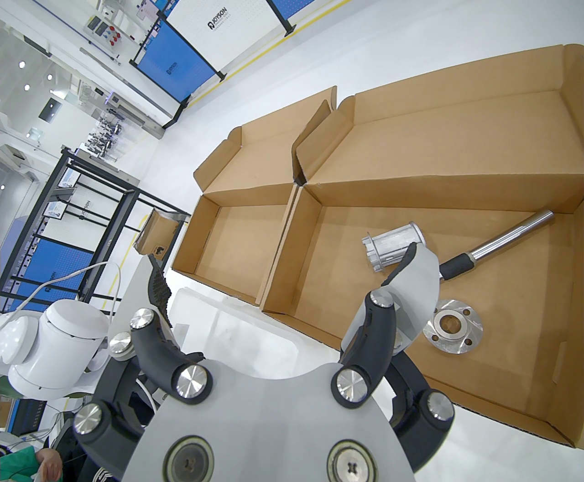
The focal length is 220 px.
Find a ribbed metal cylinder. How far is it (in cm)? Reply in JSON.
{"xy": [392, 244], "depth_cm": 25.8}
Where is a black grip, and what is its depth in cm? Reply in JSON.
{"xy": [457, 266], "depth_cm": 23.2}
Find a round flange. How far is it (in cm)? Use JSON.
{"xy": [453, 326], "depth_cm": 21.4}
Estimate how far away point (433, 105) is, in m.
0.341
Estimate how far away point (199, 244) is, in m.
0.581
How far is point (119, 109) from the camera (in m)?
3.428
